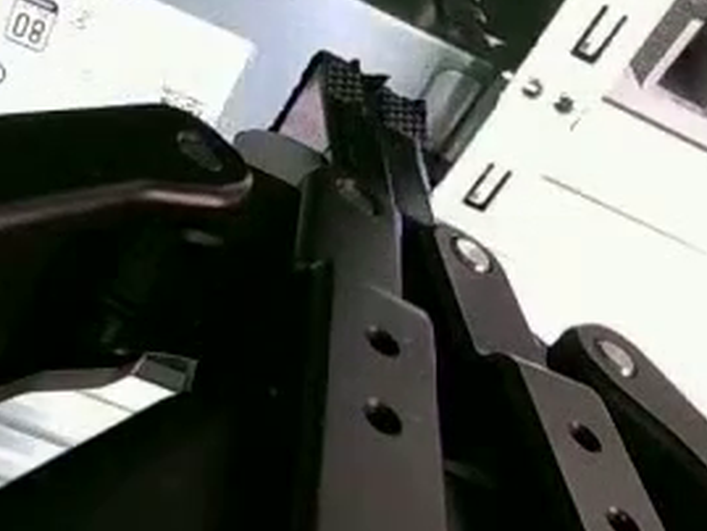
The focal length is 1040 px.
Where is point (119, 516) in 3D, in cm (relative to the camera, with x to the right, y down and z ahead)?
(-1.7, 1.8, 7.4)

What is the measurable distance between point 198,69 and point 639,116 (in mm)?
235

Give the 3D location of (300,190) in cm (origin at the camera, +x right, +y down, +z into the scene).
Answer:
(-0.6, -0.9, 12.4)

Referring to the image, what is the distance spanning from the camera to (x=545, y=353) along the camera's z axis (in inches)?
4.82

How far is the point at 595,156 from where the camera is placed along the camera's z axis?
1.337 feet

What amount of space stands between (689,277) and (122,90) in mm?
303

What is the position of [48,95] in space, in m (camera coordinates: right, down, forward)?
(-0.064, -0.035, 0.211)

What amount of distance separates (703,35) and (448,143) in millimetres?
177

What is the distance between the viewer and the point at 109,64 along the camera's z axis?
207 millimetres

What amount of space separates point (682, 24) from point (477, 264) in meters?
0.23

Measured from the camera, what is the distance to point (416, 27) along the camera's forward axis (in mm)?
204

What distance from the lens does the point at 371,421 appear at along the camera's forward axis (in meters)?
0.09

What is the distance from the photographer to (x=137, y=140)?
0.352 ft

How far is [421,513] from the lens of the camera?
0.08 m

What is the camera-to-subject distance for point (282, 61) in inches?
8.17

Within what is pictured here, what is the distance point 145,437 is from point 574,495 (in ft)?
0.11

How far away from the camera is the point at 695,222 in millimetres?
427
